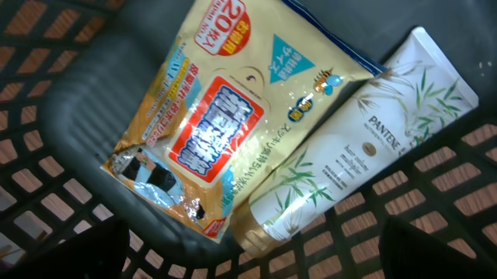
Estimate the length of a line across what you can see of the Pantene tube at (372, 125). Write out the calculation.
Actual span ≈ 21.1 cm
Opposite edges: (234, 234), (450, 64)
Span in the image = √((450 − 234)² + (234 − 64)²) = 275 px
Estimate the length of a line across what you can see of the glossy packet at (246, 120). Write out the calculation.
Actual span ≈ 12.0 cm
Opposite edges: (165, 60), (290, 153)
Span in the image = √((290 − 165)² + (153 − 60)²) = 156 px
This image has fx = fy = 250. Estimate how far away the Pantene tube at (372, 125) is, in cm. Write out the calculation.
Distance from the camera = focal length × actual span ÷ span in the image = 250 × 21.1 ÷ 275 = 19.2 cm
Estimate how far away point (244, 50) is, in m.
0.171
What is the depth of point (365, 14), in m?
0.178
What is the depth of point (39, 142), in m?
0.227
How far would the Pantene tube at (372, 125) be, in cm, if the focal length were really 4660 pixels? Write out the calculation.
Distance from the camera = focal length × actual span ÷ span in the image = 4660 × 21.1 ÷ 275 = 357.5 cm
